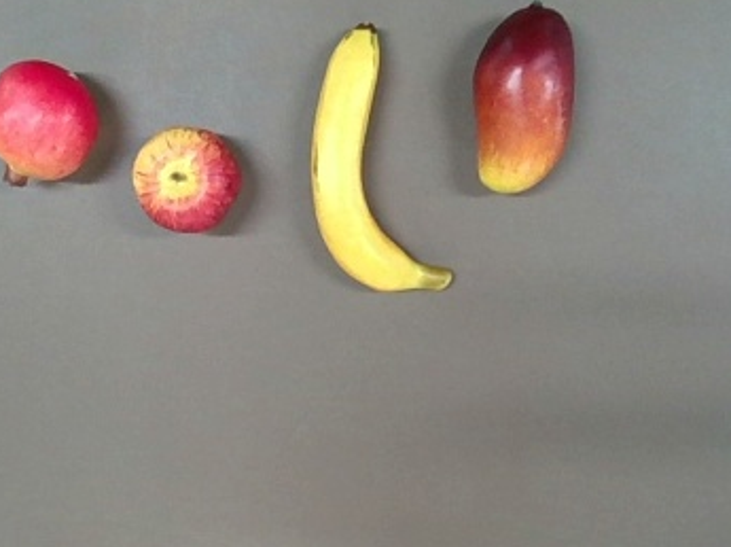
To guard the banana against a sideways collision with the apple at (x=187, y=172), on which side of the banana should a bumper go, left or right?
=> left
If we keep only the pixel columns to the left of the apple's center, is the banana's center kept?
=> no
